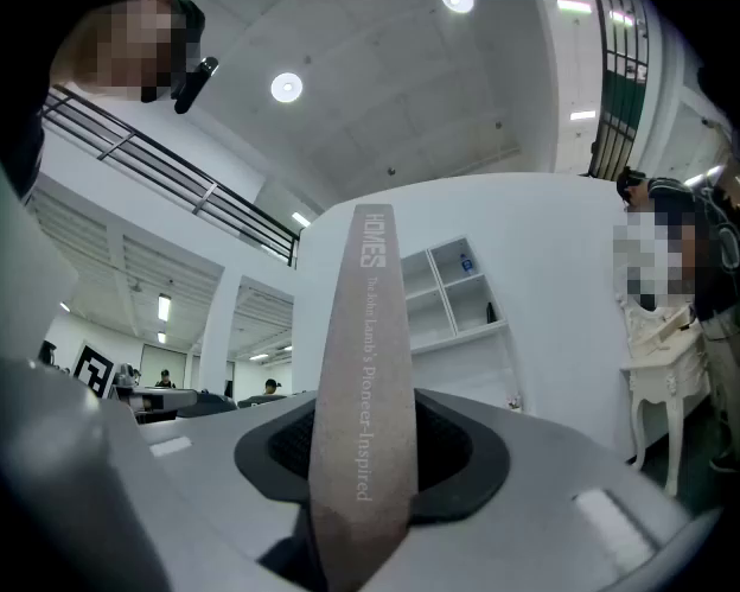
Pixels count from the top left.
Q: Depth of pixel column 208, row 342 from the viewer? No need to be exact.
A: Roughly 135 cm.
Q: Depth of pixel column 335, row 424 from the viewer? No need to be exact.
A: Roughly 8 cm.
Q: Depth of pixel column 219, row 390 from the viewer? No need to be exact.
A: Roughly 130 cm.
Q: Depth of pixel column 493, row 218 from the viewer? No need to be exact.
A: Roughly 130 cm.
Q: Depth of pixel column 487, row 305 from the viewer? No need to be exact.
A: Roughly 107 cm.
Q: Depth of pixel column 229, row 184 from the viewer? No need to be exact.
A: Roughly 239 cm.
